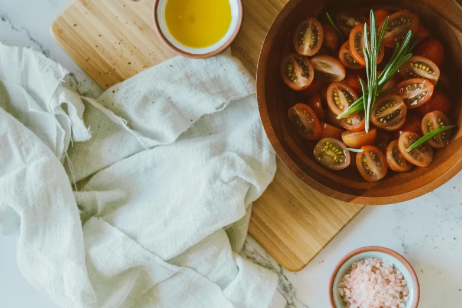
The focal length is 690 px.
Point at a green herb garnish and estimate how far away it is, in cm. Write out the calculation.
Position in the image: (429, 137)
Endpoints: (406, 150), (455, 125)
Size in the image = sqrt((455 - 406)^2 + (150 - 125)^2) = 55 px
Real size: about 4.1 cm
Distance = focal length * real size / size in the image = 690 * 4.1 / 55 = 51.4 cm
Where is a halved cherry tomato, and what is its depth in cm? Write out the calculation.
Position in the image: (420, 69)
Endpoints: (401, 66), (439, 72)
Size in the image = sqrt((439 - 401)^2 + (72 - 66)^2) = 38 px
Real size: about 2.9 cm
Distance = focal length * real size / size in the image = 690 * 2.9 / 38 = 52.7 cm
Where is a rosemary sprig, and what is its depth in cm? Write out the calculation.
Position in the image: (386, 72)
Endpoints: (339, 118), (409, 31)
Size in the image = sqrt((409 - 339)^2 + (118 - 31)^2) = 112 px
Real size: about 8.3 cm
Distance = focal length * real size / size in the image = 690 * 8.3 / 112 = 51.1 cm
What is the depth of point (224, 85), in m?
0.563
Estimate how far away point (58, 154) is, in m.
0.566
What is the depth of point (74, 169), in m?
0.575
